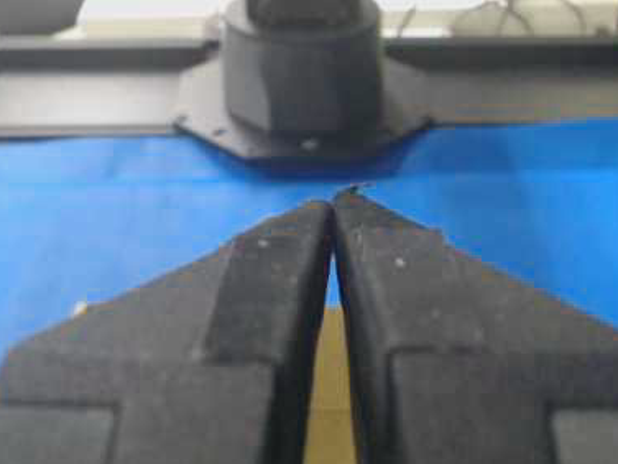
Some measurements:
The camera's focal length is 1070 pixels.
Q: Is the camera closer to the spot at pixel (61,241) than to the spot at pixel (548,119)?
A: Yep
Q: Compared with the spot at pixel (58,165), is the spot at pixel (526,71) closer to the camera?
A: Nope
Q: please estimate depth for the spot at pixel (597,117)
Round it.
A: Approximately 85 cm
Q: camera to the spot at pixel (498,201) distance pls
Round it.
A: Approximately 74 cm
